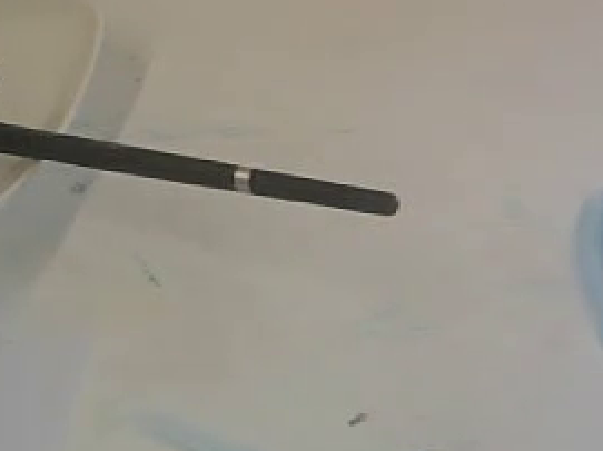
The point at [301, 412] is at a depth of 14 in.
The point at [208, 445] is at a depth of 13 in.
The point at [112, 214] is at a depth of 17 in.
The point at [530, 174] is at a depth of 19 in.
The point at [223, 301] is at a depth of 16 in.
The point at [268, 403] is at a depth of 14 in.
